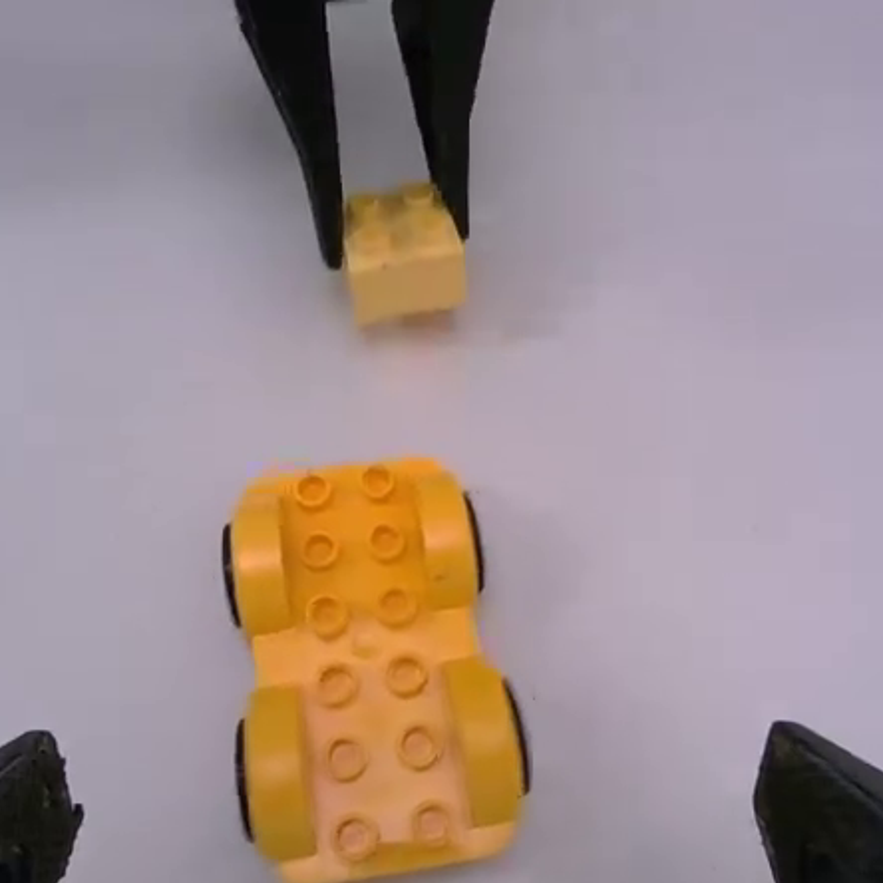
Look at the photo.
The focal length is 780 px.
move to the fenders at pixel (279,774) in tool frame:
2.6 cm to the left, 4.3 cm down, 4.0 cm forward
